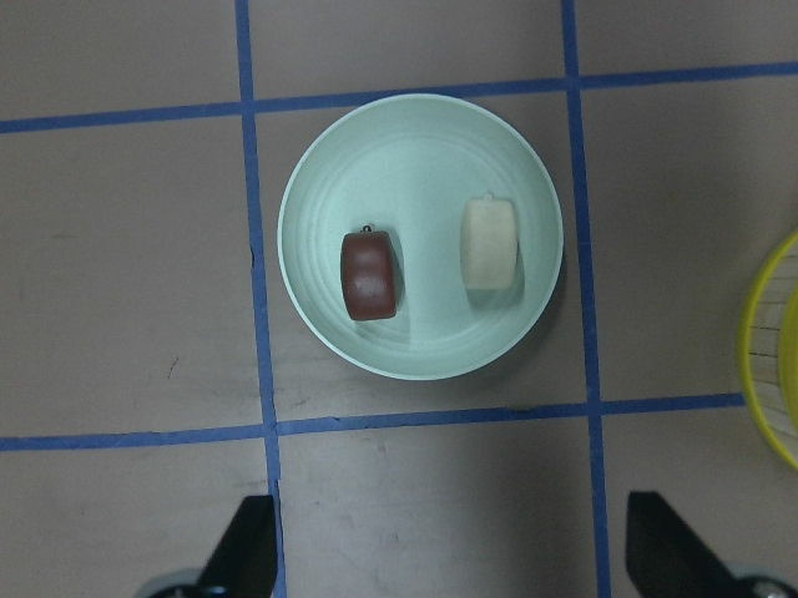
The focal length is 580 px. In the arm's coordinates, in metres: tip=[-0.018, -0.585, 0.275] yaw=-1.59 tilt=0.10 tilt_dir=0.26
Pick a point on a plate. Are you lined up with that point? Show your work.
Plate: pixel (400, 165)
Where the gripper would land: (430, 380)
Offset right in the image ≈ -0.021 m
Offset up in the image ≈ 0.157 m
Image right, in the arm's axes = (cos(yaw), sin(yaw)) = (cos(-1.59), sin(-1.59)) = (-0.019, -1.000)
Image up, in the arm's axes = (-sin(yaw), cos(yaw)) = (1.000, -0.019)
Move = offset right · image right + offset up · image up = -0.021 · (-0.019, -1.000) + 0.157 · (1.000, -0.019) = (0.157, 0.018) m
Target = tip + move = (-0.018, -0.585) + (0.157, 0.018) = (0.139, -0.567) m
Length of the move = √(0.157² + 0.018²) = 0.158 m
Lined up (within 0.02 m)? 0.158 ≥ 0.02, so no
